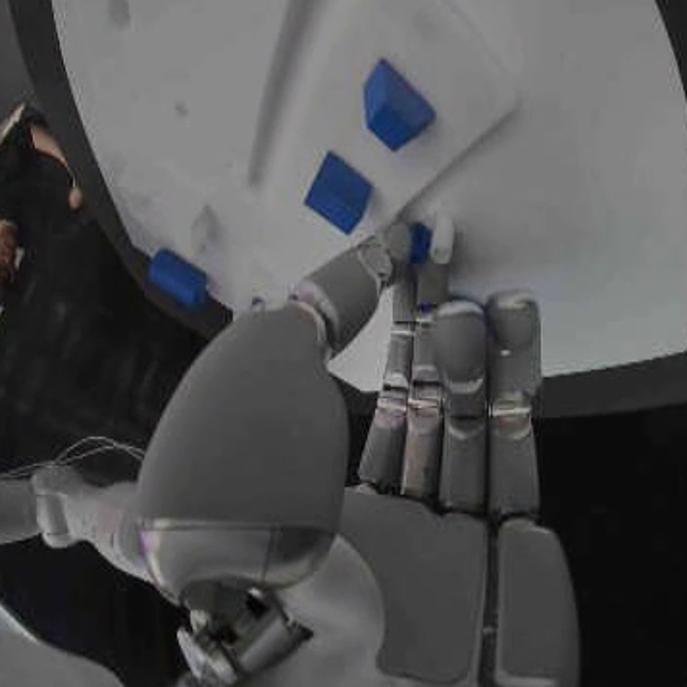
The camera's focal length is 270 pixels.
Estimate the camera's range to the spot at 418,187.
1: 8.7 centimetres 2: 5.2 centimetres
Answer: 1
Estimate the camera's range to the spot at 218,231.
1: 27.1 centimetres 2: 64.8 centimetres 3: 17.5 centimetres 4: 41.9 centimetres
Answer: 3
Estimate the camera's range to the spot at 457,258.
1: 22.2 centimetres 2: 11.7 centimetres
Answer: 2
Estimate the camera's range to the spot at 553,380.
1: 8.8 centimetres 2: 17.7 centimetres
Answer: 2
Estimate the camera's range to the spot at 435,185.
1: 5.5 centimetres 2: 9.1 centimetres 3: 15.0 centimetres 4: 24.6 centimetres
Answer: 2
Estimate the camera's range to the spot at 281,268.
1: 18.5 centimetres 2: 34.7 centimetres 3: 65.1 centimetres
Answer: 1
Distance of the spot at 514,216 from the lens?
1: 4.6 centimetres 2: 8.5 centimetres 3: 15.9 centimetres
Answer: 2
